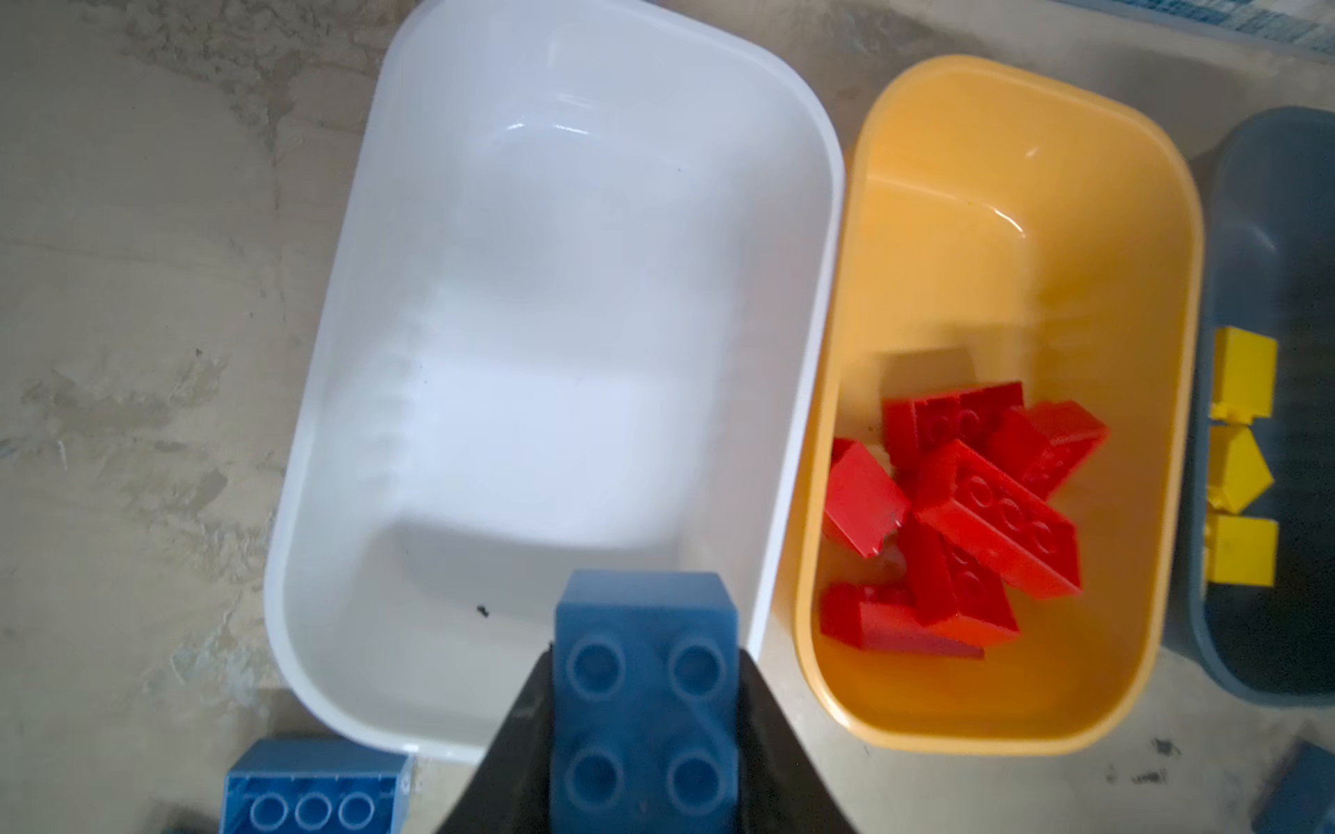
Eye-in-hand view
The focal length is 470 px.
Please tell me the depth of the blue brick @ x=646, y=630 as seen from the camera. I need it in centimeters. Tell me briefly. The distance from the camera to the blue brick @ x=646, y=630 is 7.8cm.
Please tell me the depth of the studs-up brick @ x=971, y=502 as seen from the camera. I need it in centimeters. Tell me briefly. The distance from the camera to the studs-up brick @ x=971, y=502 is 19.0cm.
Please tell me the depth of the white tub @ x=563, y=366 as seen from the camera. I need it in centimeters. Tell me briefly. The distance from the camera to the white tub @ x=563, y=366 is 21.9cm.
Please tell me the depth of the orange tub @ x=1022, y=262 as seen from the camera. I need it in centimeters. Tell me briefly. The distance from the camera to the orange tub @ x=1022, y=262 is 25.0cm.
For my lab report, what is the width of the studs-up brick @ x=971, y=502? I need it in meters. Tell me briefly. Edge to edge, the studs-up brick @ x=971, y=502 spans 0.038m.
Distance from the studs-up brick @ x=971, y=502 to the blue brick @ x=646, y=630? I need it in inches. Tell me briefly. The actual distance between the blue brick @ x=646, y=630 and the studs-up brick @ x=971, y=502 is close to 6.9in.
